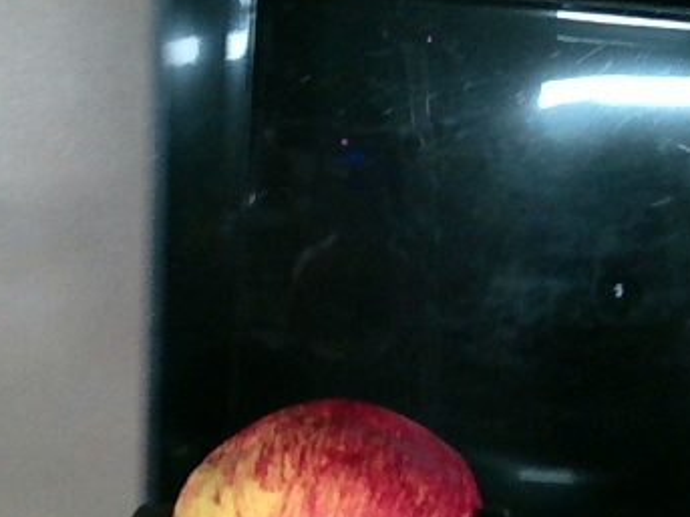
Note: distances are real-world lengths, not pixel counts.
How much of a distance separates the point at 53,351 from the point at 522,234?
7.46 inches

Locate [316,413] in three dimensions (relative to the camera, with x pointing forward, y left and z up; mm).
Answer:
(163, 6, -32)

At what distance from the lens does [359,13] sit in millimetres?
288

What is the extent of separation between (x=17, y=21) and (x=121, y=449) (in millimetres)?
169

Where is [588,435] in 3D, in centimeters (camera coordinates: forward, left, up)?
(31.1, -9.9, -7.2)

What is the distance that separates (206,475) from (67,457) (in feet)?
0.63

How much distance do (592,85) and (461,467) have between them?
0.18m

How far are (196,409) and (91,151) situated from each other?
0.365 feet

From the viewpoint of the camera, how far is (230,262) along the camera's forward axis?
296 mm

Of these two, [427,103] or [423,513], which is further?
[427,103]

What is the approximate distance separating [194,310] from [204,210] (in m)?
0.03

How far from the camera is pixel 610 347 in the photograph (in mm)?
306

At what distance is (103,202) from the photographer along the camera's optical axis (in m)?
0.30

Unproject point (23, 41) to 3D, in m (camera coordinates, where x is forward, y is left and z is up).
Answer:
(0.294, 0.119, 0.080)

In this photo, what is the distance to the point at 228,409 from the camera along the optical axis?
1.005 feet

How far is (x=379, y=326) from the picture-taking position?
30.4 cm

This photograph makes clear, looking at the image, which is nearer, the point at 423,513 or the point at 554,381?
the point at 423,513

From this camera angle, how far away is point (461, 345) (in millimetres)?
305

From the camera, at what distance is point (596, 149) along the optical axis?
0.966 ft

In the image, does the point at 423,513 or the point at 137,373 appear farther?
the point at 137,373

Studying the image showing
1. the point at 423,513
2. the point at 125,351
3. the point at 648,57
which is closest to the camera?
the point at 423,513

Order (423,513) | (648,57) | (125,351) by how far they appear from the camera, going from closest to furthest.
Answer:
(423,513) → (648,57) → (125,351)

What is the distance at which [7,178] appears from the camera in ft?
0.99
